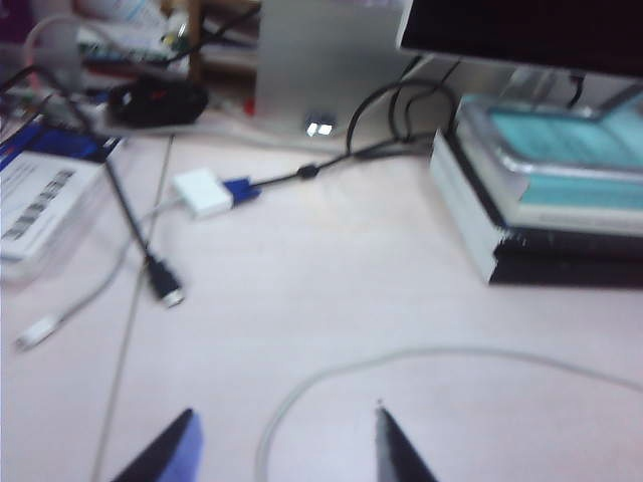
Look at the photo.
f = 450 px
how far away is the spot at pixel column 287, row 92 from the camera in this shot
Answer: About 59.1 cm.
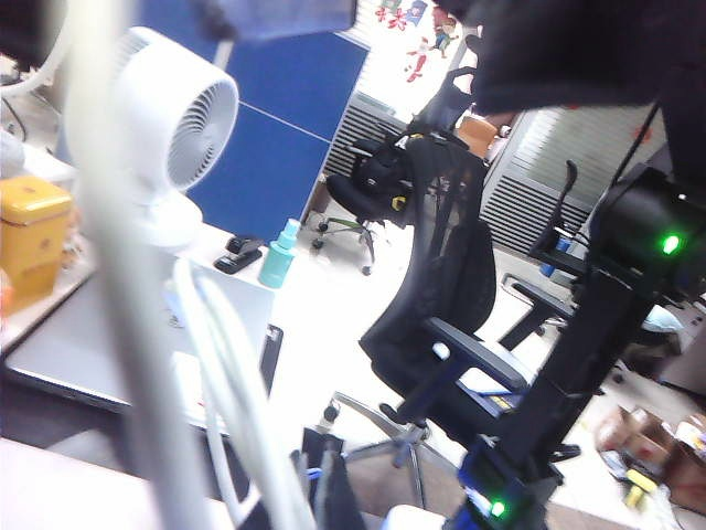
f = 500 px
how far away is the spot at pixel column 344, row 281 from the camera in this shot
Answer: About 275.5 cm.
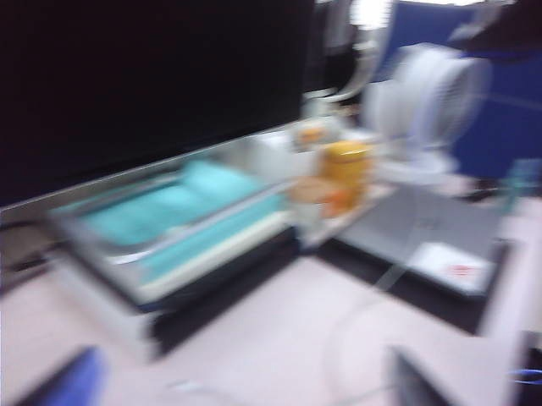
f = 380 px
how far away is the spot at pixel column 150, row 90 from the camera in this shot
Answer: About 40.4 cm.
